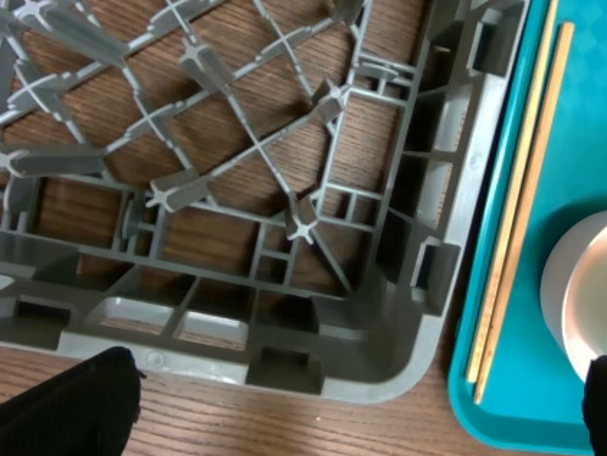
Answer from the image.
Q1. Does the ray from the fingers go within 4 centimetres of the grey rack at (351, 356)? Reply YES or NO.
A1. NO.

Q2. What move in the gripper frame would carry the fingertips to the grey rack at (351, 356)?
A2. 0.5 centimetres left; 7.3 centimetres down; 8.2 centimetres forward.

